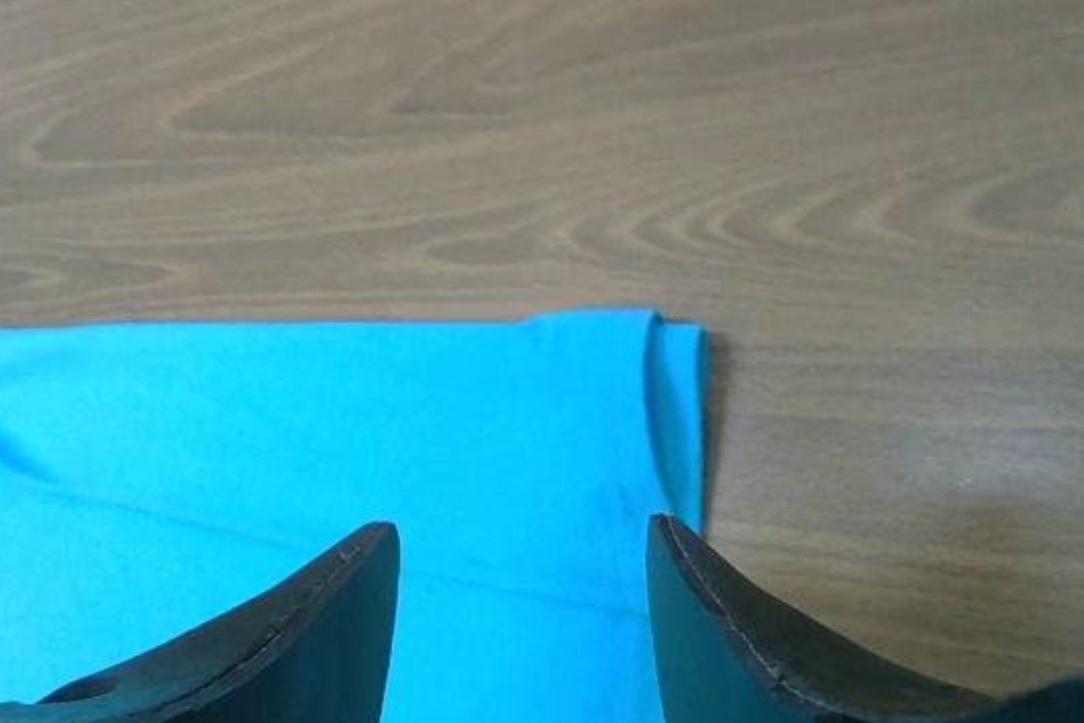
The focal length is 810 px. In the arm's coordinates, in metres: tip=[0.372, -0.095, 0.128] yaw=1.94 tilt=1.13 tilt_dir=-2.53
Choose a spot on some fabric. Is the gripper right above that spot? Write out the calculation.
Fabric: at (107, 483)
Where the gripper would land: (690, 555)
Error right in the picture ≈ -0.264 m
Error up in the picture ≈ 0.041 m
Picture right, in the arm's axes = (cos(yaw), sin(yaw)) = (cos(1.94), sin(1.94)) = (-0.361, 0.933)
Picture up, in the arm's axes = (-sin(yaw), cos(yaw)) = (-0.933, -0.361)
Move = error right * picture right + error up * picture up = -0.264 * (-0.361, 0.933) + 0.041 * (-0.933, -0.361) = (0.057, -0.261) m
Goal = tip + move = (0.372, -0.095) + (0.057, -0.261) = (0.429, -0.356) m
Distance to move = sqrt(0.057^2 + (-0.261)^2) = 0.267 m
Lined up (within 0.02 m)? 0.267 >= 0.02, so no
